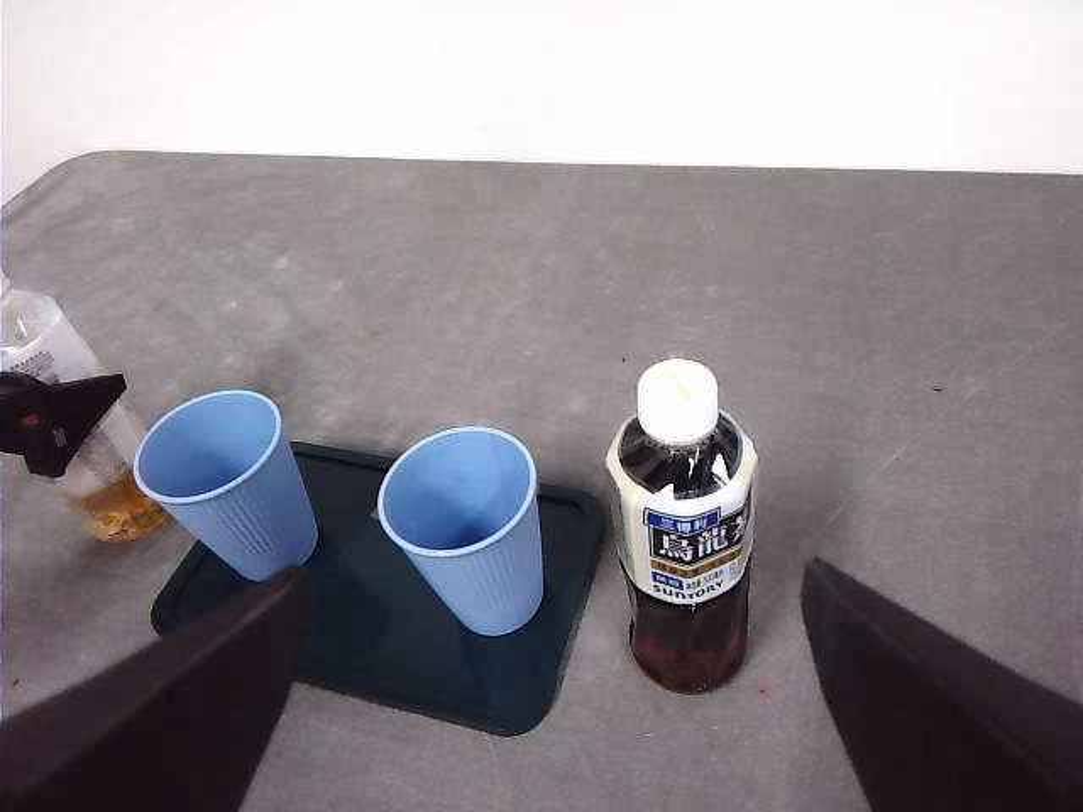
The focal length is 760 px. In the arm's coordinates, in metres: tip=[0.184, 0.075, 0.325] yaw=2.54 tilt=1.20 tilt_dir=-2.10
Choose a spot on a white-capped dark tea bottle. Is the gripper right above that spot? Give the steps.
White-capped dark tea bottle: at (681, 533)
Going straight down, the gripper lands: below the image
Error right in the image ≈ 0.023 m
Error up in the image ≈ 0.117 m
Image right, in the arm's axes = (cos(yaw), sin(yaw)) = (cos(2.54), sin(2.54)) = (-0.824, 0.566)
Image up, in the arm's axes = (-sin(yaw), cos(yaw)) = (-0.566, -0.824)
Move = error right × image right + error up × image up = 0.023 × (-0.824, 0.566) + 0.117 × (-0.566, -0.824) = (-0.085, -0.083) m
Goal = tip + move = (0.184, 0.075) + (-0.085, -0.083) = (0.099, -0.008) m
Distance to move = √((-0.085)² + (-0.083)²) = 0.119 m
Lined up (within 0.02 m)? 0.119 ≥ 0.02, so no
